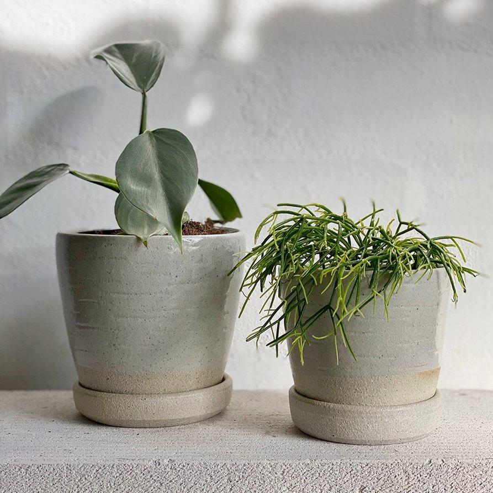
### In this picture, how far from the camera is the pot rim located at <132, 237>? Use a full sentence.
The camera is 731 millimetres from the pot rim located at <132, 237>.

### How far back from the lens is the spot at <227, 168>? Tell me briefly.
About 920 millimetres from the camera.

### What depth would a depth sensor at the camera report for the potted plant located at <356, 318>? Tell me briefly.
That's 692 millimetres.

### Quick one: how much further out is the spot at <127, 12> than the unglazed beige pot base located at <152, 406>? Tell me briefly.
Close to 154 millimetres.

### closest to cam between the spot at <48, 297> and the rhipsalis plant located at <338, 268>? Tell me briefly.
The rhipsalis plant located at <338, 268> is in front.

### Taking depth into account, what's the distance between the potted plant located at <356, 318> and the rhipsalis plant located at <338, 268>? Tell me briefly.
41 millimetres or so.

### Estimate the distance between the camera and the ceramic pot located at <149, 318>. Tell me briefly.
Roughly 739 millimetres.

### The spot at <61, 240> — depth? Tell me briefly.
Roughly 755 millimetres from the viewpoint.

